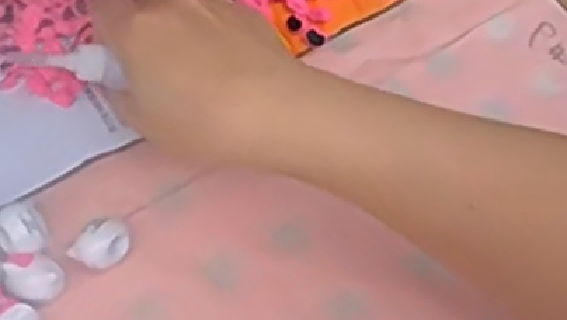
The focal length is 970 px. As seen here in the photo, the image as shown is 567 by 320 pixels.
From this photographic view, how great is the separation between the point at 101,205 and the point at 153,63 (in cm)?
8.1

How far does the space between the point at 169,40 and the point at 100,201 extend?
0.094m

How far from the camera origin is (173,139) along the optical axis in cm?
41.7

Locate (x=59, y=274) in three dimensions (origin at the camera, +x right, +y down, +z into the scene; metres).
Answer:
(-0.098, 0.050, 0.421)

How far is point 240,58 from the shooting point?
1.303 ft

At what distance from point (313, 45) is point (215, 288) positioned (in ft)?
0.458

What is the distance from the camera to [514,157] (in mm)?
380

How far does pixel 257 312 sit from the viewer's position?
0.429 meters

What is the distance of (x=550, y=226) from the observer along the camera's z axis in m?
0.376

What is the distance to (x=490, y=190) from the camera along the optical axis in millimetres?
382

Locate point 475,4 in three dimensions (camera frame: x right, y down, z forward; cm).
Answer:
(10.7, -8.7, 54.1)

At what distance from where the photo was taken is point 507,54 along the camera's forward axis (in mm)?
528

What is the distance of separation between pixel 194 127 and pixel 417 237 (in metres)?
0.103

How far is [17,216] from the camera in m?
0.429

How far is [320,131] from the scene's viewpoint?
0.395 m

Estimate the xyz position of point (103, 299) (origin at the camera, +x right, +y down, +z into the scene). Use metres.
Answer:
(-0.081, 0.062, 0.433)

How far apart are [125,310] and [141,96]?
9.6cm
